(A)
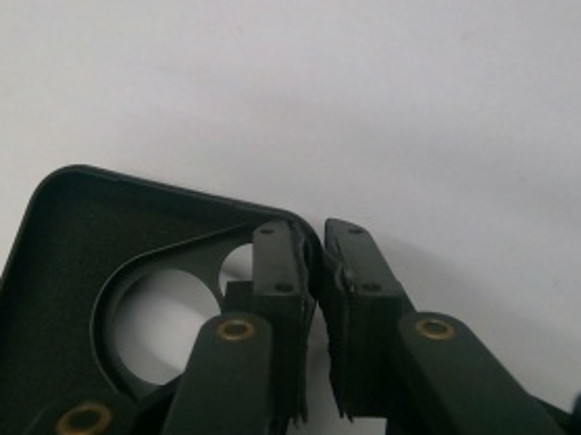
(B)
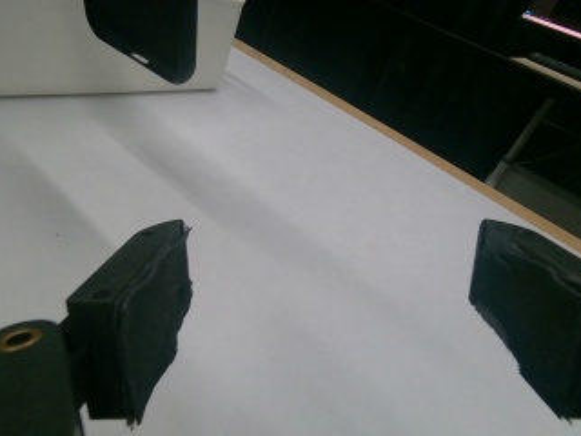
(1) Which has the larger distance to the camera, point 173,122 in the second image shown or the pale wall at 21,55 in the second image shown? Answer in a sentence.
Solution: Point 173,122 in the second image shown is the more distant one.
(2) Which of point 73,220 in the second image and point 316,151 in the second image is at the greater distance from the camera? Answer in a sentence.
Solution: The more distant is point 316,151 in the second image.
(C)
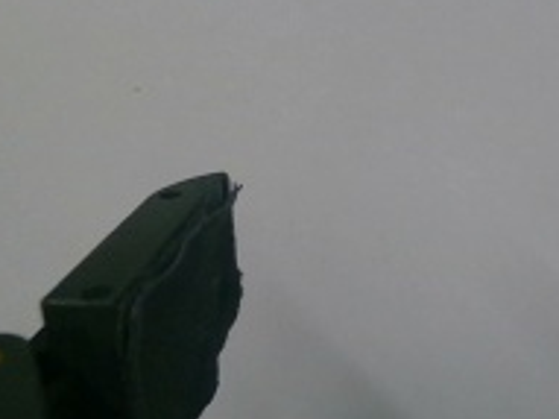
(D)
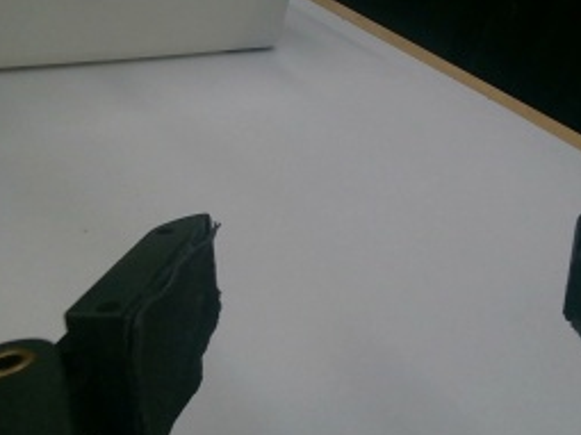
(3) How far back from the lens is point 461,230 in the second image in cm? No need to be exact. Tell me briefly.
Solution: 35 centimetres from the camera.
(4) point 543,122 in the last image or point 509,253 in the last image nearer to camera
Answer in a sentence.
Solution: Point 509,253 in the last image is closest.
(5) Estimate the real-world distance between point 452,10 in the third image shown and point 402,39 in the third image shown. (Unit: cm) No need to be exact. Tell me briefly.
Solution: Somewhere around 3 centimetres.
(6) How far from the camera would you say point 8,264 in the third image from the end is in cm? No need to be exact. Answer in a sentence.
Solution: The camera is 18 centimetres from point 8,264 in the third image from the end.
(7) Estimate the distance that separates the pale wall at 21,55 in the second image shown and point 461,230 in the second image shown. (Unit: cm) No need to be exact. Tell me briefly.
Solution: Just about 38 centimetres.
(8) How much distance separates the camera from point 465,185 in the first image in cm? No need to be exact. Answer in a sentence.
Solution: Its depth is about 13 centimetres.
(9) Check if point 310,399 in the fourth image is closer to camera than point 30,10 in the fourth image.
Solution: yes
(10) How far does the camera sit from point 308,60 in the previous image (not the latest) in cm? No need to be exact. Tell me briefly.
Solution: Depth: 22 centimetres.
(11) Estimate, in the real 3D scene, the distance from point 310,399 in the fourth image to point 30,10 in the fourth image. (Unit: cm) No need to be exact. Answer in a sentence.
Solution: It's about 27 centimetres.
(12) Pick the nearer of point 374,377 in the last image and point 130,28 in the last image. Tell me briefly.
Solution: Point 374,377 in the last image, I think.
